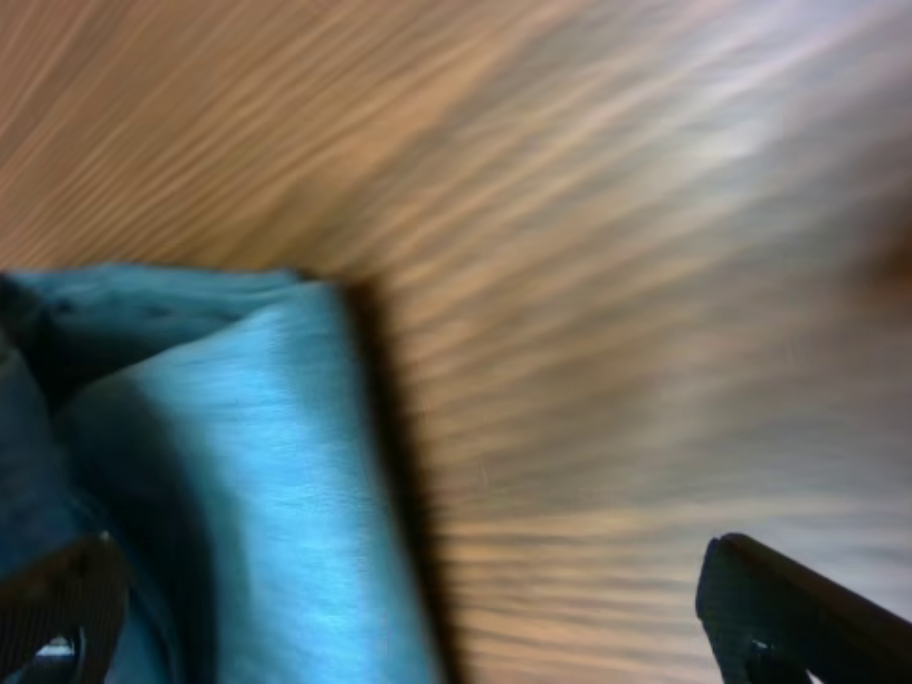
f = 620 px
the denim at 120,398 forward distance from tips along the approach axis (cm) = 11.7
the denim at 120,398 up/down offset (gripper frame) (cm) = 3.8 down
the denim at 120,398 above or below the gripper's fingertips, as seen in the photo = above
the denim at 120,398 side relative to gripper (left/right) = left
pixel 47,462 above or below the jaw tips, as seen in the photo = above
